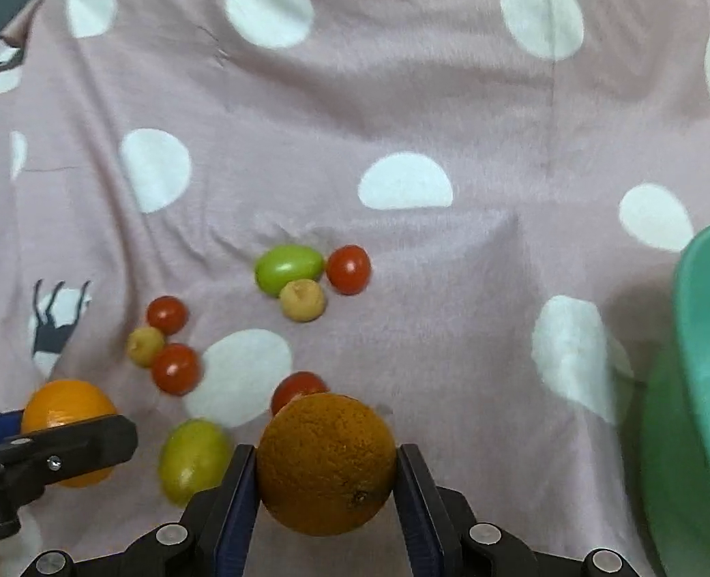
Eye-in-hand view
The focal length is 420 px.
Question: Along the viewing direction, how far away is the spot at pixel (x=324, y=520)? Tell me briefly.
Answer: It's about 95mm away.

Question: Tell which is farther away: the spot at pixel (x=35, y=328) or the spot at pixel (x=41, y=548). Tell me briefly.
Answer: The spot at pixel (x=35, y=328), I'd say.

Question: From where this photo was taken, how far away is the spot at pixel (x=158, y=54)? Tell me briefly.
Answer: Looks like 287mm.

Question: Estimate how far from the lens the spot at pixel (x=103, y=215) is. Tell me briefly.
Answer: Roughly 280mm.

